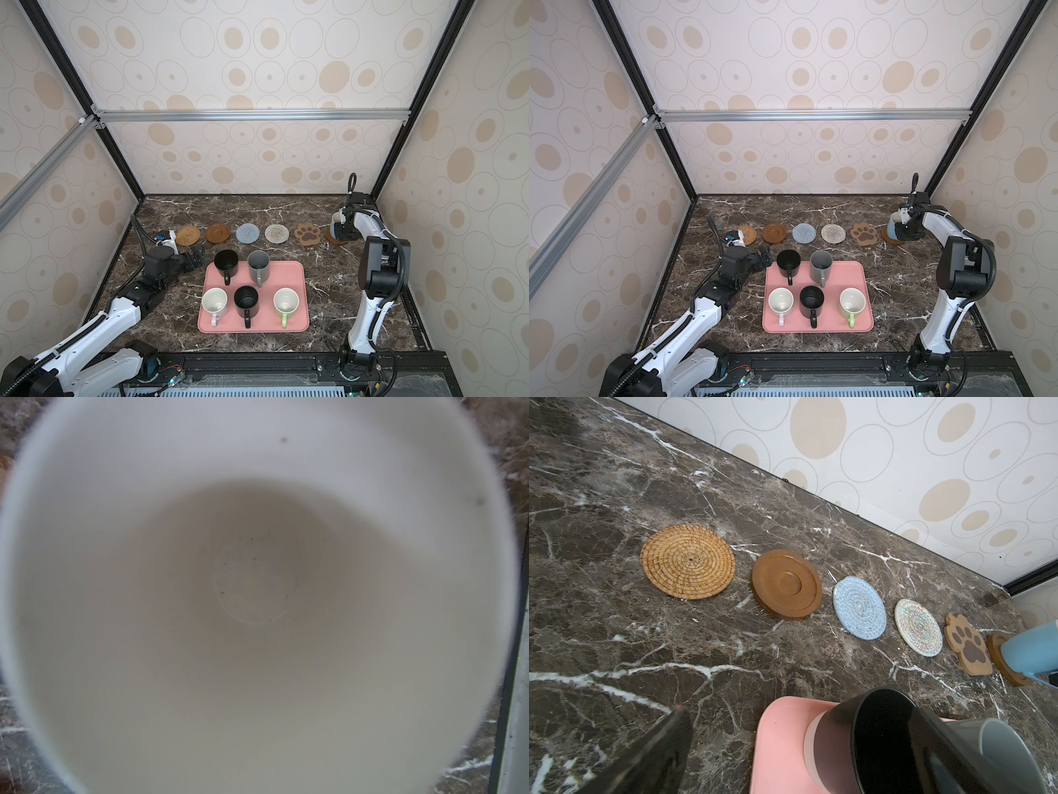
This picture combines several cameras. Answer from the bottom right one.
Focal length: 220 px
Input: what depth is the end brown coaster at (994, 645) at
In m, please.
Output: 0.463 m.
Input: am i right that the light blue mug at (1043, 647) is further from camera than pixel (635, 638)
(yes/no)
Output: Yes.
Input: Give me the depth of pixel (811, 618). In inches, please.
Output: 12.8 in.
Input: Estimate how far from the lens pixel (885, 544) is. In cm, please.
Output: 50.2 cm.
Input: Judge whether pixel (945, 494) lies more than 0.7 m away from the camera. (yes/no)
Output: No.
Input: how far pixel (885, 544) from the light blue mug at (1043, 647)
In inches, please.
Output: 13.4 in.
